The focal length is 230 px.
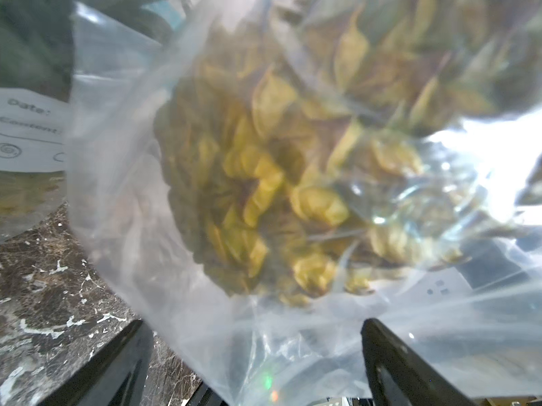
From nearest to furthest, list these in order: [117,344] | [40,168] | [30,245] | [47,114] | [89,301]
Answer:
[117,344] < [47,114] < [40,168] < [30,245] < [89,301]

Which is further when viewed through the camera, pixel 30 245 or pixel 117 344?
pixel 30 245

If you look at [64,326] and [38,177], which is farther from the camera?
[64,326]

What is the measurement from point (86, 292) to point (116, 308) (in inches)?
1.37

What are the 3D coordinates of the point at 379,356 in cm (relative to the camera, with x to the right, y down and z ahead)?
(3.8, 5.1, 8.4)

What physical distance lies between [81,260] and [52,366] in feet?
0.284

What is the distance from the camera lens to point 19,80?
0.249ft

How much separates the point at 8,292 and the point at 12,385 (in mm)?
62

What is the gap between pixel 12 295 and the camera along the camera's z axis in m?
0.164

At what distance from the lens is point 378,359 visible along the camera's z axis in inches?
3.32

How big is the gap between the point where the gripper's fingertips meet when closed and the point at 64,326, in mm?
205

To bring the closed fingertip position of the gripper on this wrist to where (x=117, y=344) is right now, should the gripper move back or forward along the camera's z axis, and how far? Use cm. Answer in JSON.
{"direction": "back", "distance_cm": 2.1}

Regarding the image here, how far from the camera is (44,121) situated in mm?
96

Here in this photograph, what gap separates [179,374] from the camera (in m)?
0.272

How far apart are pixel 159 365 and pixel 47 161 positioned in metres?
0.239

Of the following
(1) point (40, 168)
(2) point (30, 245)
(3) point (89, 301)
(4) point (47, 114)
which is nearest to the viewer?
(4) point (47, 114)

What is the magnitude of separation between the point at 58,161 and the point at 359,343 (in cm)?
22.0

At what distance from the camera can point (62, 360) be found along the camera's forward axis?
0.580ft

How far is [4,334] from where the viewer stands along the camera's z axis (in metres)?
0.152

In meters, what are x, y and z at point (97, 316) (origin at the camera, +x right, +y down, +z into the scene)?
(-0.173, 0.106, 0.213)

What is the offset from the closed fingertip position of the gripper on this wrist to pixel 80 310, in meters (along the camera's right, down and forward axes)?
(-0.174, 0.046, 0.107)

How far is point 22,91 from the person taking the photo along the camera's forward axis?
0.261 ft

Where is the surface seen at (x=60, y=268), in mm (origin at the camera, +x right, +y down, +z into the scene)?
(-199, 58, 200)

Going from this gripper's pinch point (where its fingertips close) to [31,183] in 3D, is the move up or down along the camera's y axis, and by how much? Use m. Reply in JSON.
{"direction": "up", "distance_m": 0.062}

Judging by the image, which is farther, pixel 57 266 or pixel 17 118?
pixel 57 266

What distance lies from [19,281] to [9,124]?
158mm

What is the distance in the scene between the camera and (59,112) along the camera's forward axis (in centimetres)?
9.9
